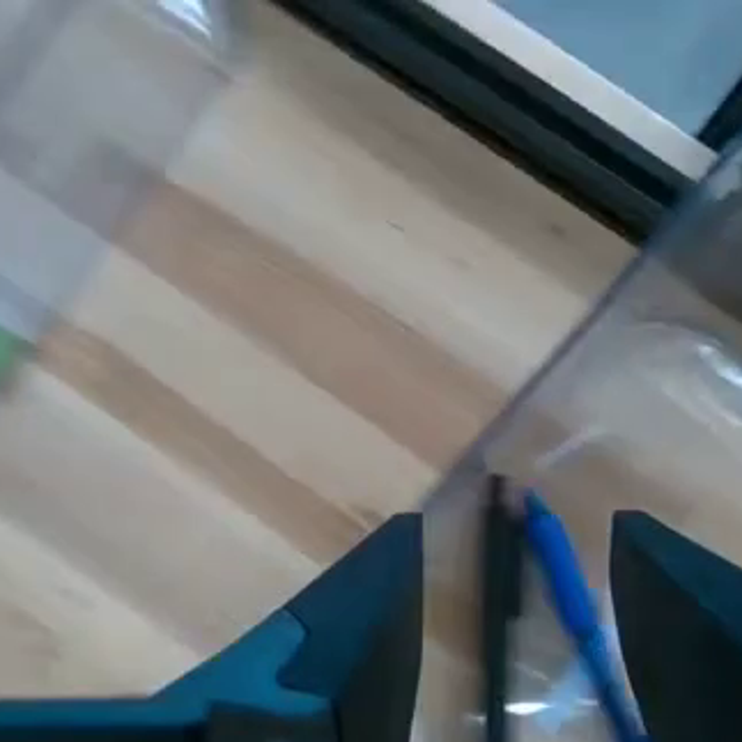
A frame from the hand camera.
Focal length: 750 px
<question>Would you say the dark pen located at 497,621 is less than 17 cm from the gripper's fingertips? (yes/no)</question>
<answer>yes</answer>
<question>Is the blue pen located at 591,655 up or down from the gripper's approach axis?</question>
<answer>down</answer>
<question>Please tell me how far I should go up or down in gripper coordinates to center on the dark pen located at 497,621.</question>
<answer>down: 8.2 cm</answer>
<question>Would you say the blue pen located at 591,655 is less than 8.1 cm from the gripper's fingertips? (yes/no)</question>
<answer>no</answer>
